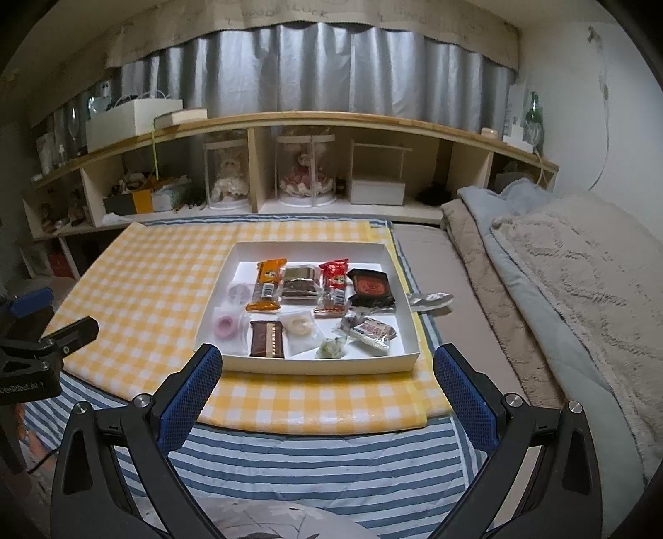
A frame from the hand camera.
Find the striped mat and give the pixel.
(315,460)
